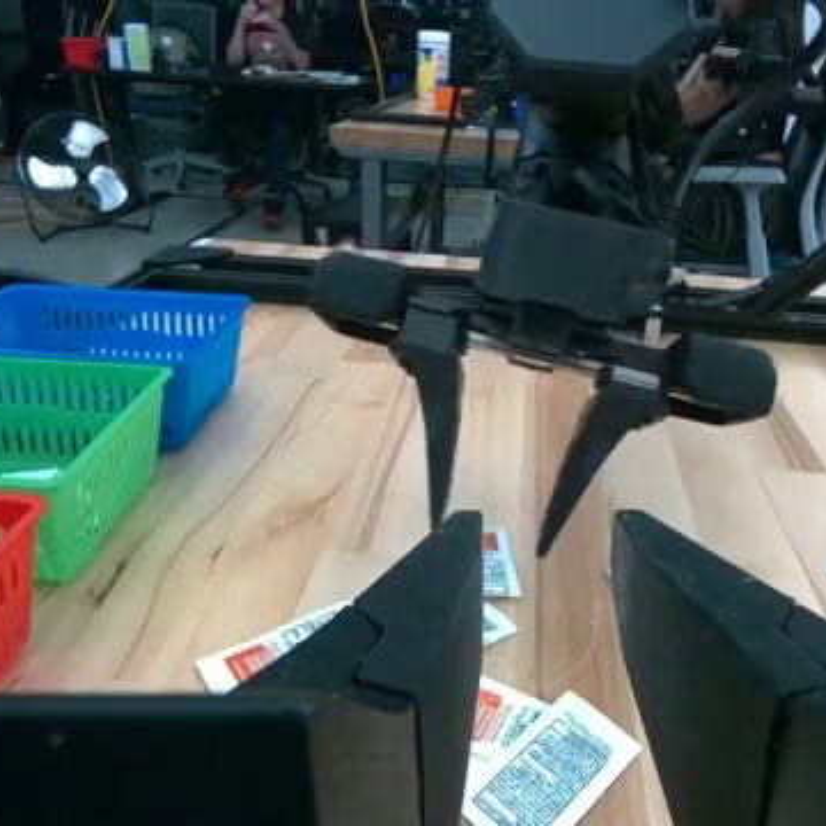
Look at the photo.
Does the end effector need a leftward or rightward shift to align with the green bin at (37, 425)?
left
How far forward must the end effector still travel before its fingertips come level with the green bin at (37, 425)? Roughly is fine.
25 cm
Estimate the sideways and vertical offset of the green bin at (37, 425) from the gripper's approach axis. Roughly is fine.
24 cm to the left; 7 cm down
